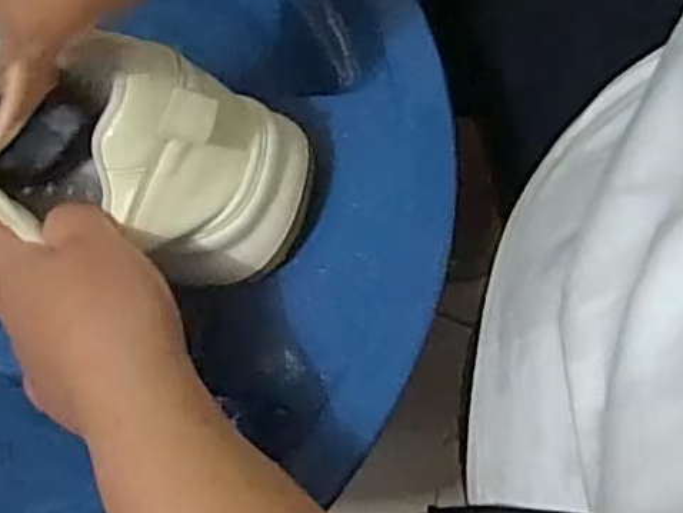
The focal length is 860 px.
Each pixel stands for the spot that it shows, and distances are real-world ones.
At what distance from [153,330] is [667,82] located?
0.573 ft

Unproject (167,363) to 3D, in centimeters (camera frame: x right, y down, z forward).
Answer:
(-5.8, 3.6, 28.4)

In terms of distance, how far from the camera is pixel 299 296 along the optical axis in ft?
1.205

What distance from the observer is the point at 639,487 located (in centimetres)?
19.7

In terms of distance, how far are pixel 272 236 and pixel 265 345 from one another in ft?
0.150

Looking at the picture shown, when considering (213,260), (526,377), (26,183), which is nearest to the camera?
(526,377)

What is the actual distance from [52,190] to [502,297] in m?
0.220

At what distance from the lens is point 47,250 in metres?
0.316

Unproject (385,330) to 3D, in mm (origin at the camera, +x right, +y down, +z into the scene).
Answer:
(17, 30, 349)

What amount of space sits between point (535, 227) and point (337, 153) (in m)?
0.100

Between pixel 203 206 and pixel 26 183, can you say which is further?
pixel 26 183

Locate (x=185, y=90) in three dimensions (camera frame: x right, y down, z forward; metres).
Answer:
(-0.060, -0.064, 0.327)

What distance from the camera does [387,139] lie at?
0.394 meters

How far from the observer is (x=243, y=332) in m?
0.367

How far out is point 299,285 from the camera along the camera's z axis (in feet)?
1.214

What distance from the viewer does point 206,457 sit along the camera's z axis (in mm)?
261

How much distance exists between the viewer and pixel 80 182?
403 mm

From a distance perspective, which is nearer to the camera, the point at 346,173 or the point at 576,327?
the point at 576,327

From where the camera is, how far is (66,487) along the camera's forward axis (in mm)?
398

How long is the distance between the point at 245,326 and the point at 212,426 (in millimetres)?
96

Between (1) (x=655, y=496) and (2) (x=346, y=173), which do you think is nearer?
(1) (x=655, y=496)

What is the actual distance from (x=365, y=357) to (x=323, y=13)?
0.182 meters

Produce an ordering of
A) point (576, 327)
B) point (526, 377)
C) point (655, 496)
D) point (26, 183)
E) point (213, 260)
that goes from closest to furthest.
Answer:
1. point (655, 496)
2. point (576, 327)
3. point (526, 377)
4. point (213, 260)
5. point (26, 183)
